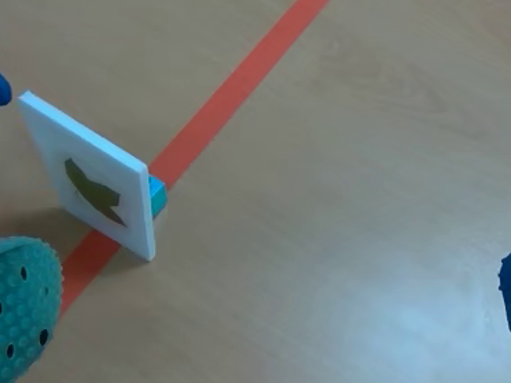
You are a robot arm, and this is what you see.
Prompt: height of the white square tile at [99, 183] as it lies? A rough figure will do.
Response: around 0.10 m

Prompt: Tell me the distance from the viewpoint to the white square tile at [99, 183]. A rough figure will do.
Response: around 0.26 m

